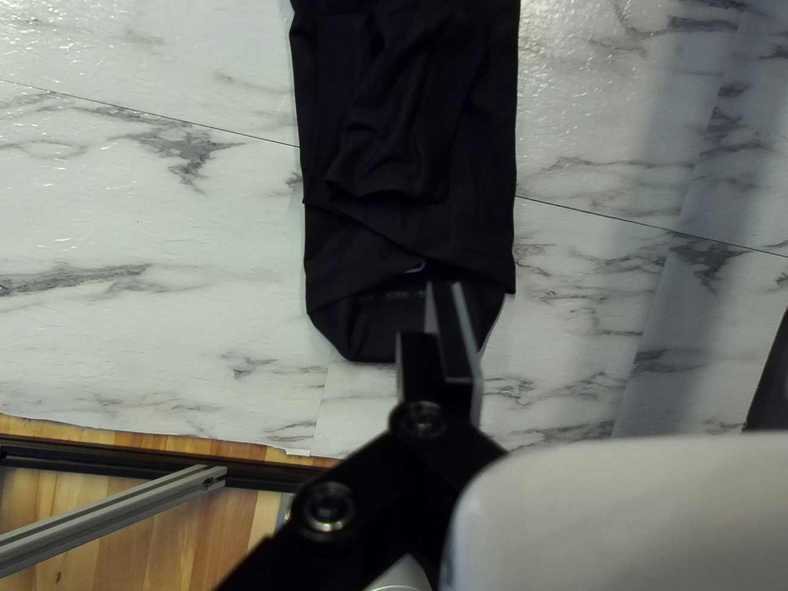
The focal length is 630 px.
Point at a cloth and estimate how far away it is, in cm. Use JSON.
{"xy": [403, 32], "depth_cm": 48.0}
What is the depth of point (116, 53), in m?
0.488
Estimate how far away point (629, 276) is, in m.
0.617
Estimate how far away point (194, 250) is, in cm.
53.4
